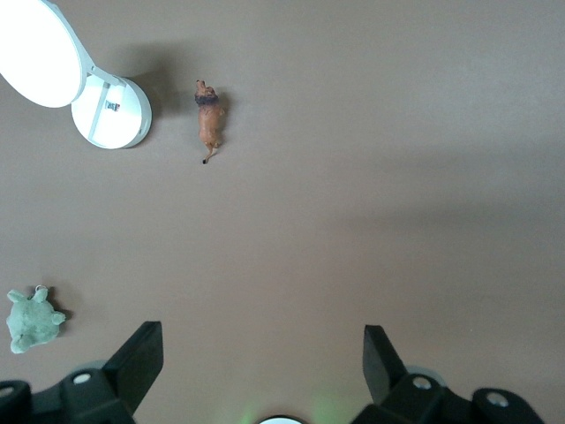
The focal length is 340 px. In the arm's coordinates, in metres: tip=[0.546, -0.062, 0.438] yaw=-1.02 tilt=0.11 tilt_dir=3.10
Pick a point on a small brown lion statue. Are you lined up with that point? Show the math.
Small brown lion statue: at (207, 99)
Where the gripper would land: (294, 205)
Offset right in the image ~ -0.124 m
Offset up in the image ~ 0.171 m
Image right, in the arm's axes = (cos(yaw), sin(yaw)) = (cos(-1.02), sin(-1.02)) = (0.523, -0.852)
Image up, in the arm's axes = (-sin(yaw), cos(yaw)) = (0.852, 0.523)
Move = offset right * image right + offset up * image up = -0.124 * (0.523, -0.852) + 0.171 * (0.852, 0.523) = (0.081, 0.195) m
Target = tip + move = (0.546, -0.062) + (0.081, 0.195) = (0.627, 0.133) m
Length of the move = sqrt(0.081**2 + 0.195**2) = 0.211 m
Lined up (within 0.02 m)? 0.211 >= 0.02, so no
